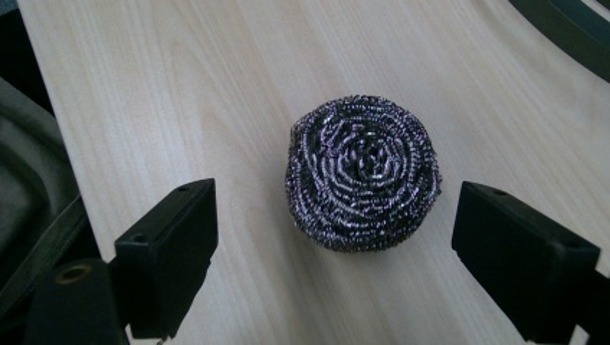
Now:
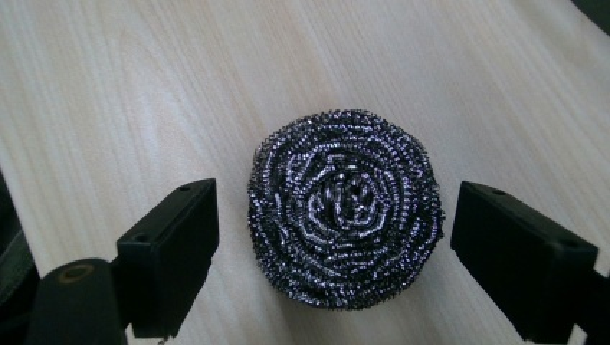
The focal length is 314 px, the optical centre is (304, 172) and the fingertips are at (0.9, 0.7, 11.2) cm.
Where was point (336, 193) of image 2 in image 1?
[359, 153]
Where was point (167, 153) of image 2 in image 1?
[211, 140]
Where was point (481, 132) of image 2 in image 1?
[467, 123]
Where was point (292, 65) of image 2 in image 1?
[314, 69]
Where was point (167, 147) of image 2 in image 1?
[211, 136]
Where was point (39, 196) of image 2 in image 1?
[99, 175]
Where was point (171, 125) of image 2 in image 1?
[214, 117]
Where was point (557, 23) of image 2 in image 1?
[522, 40]
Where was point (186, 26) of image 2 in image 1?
[226, 38]
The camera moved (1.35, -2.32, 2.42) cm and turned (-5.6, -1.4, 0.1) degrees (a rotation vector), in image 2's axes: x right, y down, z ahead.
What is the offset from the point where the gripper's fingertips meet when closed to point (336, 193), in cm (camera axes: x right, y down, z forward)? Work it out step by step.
Match in image 1: (359, 153)
Lens distortion: small
Without the rotation = (359, 153) rotated by (5.6, 1.4, -0.1) degrees = (368, 122)
Parallax in y = 122 − 193 = -71 px
Pixels from centre = 122 − 172 = -50 px
Depth = (focal length × move down − pixels from centre × move ahead) / parallax = (314 × (-2.32) − (-50) × 2.42) / (-71) = (-728.48 − (-121)) / (-71) = -607.48 / (-71) = 8.6 cm
Right of the camera = (x − centre x) × depth / focal length = (336 − 304) × 8.6 / 314 = 0.9 cm
Down from the camera = (y − centre y) × depth / focal length = (193 − 172) × 8.6 / 314 = 0.6 cm
From the fingertips = (right, down, depth) − fingertips = (0.9, 0.6, 8.6) − (0.9, 0.7, 11.2) = (0.0, -0.1, -2.6) cm
Is that point where the fingertips would close? maybe
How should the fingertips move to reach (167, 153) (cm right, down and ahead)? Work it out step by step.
Match in image 1: (211, 140)
Lens distortion: small
Without the rotation = (211, 140) rotated by (5.6, 1.4, -0.1) degrees = (218, 109)
Parallax in x = 218 − 167 = 51 px
Pixels from centre = 218 − 304 = -86 px
Depth = (focal length × move right − pixels from centre × move ahead) / parallax = (314 × 1.35 − (-86) × 2.42) / 51 = (423.9 − (-208.12)) / 51 = 632.02 / 51 = 12.4 cm
Right of the camera = (x − centre x) × depth / focal length = (167 − 304) × 12.4 / 314 = -5.4 cm
Down from the camera = (y − centre y) × depth / focal length = (153 − 172) × 12.4 / 314 = -0.8 cm
From the fingertips = (right, down, depth) − fingertips = (-5.4, -0.8, 12.4) − (0.9, 0.7, 11.2) = (-6.3, -1.5, 1.2) cm
Is that point where the fingertips would close? no
